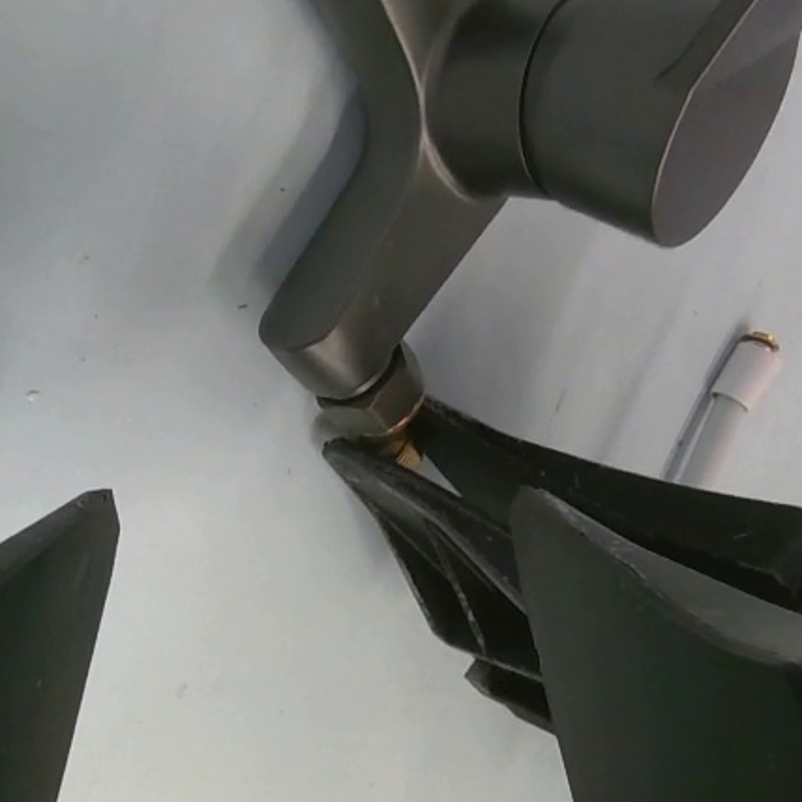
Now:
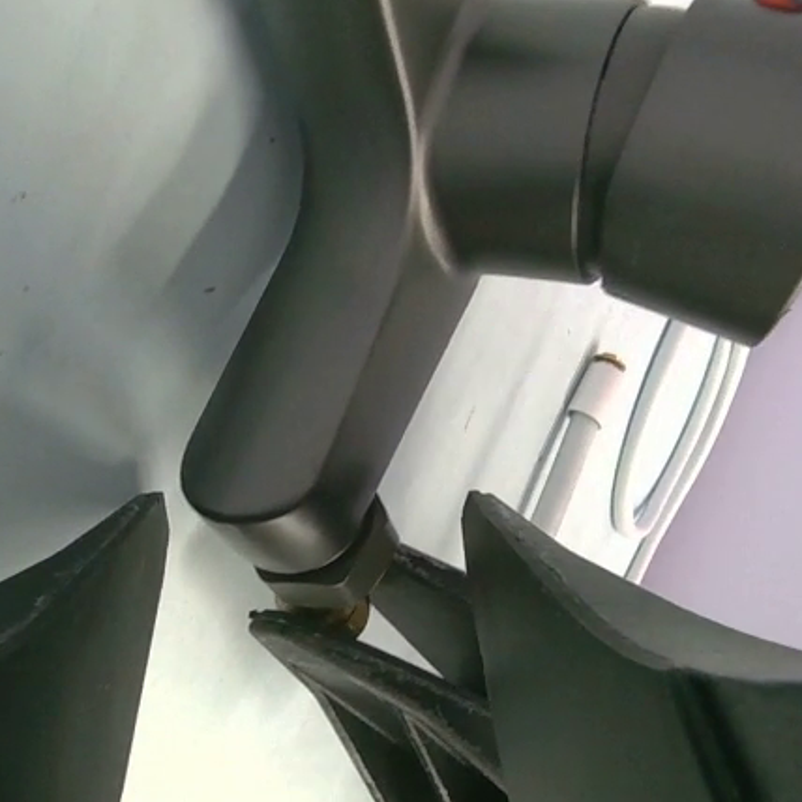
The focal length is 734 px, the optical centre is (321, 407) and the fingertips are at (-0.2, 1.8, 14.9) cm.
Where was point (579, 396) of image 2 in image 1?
[723, 378]
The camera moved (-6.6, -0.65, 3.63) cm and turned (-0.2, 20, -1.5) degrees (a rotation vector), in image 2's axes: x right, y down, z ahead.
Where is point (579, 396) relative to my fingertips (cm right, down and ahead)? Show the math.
Same point in image 1: (723, 378)
Lens distortion: small
Without the rotation = (723, 378) rotated by (0.2, -20, 1.5) degrees = (434, 385)
Parallax in x = 434 - 579 = -145 px
Pixels from centre = 434 - 321 = 113 px
Depth = (focal length × move right - pixels from centre × move ahead) / parallax = (734 × (-6.6) - 113 × 3.63) / (-145) = (-4844.4 - 410.19) / (-145) = -5254.59 / (-145) = 36.2 cm
Right of the camera = (x - centre x) × depth / focal length = (579 - 321) × 36.2 / 734 = 12.7 cm
Down from the camera = (y - centre y) × depth / focal length = (396 - 407) × 36.2 / 734 = -0.5 cm
From the fingertips = (right, down, depth) - fingertips = (12.7, -0.5, 36.2) - (-0.2, 1.8, 14.9) = (12.9, -2.3, 21.3) cm
Between the fingers? no
